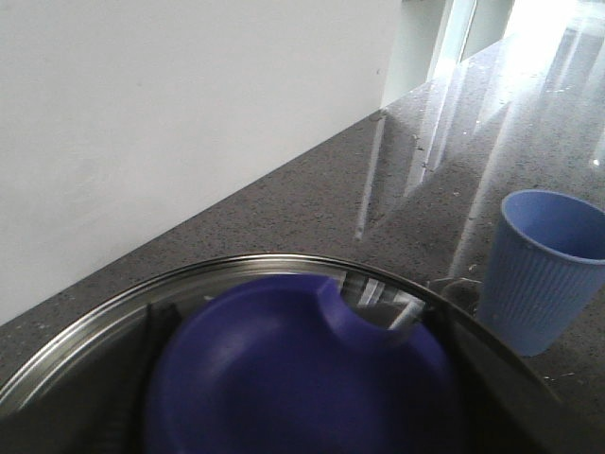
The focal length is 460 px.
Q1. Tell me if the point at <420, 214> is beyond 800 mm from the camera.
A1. no

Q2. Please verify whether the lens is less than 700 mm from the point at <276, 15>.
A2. yes

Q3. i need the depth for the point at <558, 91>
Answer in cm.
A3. 88.2 cm

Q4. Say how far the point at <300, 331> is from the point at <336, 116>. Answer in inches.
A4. 21.3 in

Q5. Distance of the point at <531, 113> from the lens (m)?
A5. 0.781 m

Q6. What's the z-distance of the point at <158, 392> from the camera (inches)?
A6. 3.6 in

